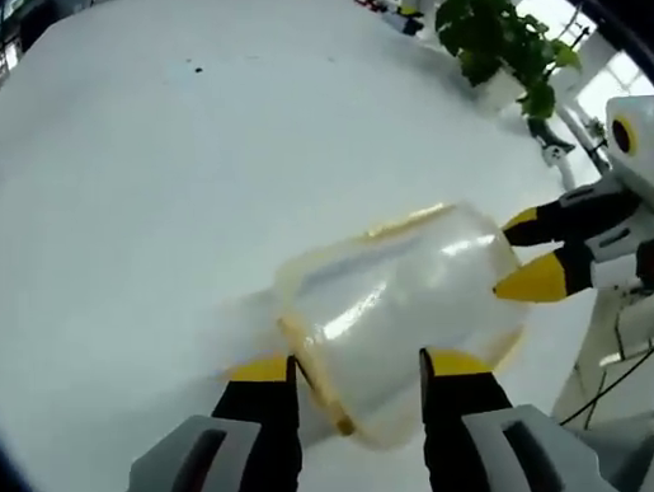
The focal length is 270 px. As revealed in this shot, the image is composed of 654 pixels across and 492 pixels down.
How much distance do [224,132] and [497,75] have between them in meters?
0.524

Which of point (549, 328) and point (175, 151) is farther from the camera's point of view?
point (549, 328)

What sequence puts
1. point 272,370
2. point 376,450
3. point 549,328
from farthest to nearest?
point 549,328
point 376,450
point 272,370

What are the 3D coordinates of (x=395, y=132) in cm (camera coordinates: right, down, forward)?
(8.5, -14.4, 31.4)

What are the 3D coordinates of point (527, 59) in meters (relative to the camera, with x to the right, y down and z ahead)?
(0.394, -0.377, 0.328)

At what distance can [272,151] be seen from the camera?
242 mm

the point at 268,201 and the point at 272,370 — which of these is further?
the point at 268,201

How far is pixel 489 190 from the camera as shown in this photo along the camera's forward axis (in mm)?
333

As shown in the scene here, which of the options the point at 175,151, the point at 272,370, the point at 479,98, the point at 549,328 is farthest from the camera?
the point at 479,98

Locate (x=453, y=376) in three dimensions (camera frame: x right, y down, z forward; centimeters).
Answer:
(4.2, 4.6, 7.7)

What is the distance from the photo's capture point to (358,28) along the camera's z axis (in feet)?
1.553

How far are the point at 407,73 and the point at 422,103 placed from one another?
0.106 metres

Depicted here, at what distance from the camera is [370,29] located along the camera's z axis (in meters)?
0.491

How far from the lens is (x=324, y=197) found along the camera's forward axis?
23.7 centimetres

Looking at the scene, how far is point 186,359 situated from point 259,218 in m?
0.121

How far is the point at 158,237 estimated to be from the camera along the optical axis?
0.177 metres

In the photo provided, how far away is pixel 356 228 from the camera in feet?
0.766

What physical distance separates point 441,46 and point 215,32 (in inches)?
27.32

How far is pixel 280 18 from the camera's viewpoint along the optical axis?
391mm

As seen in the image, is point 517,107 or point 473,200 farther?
point 517,107

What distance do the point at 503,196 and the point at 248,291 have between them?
1.229ft

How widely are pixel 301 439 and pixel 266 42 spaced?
1.614 ft

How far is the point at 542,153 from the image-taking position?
51.9cm
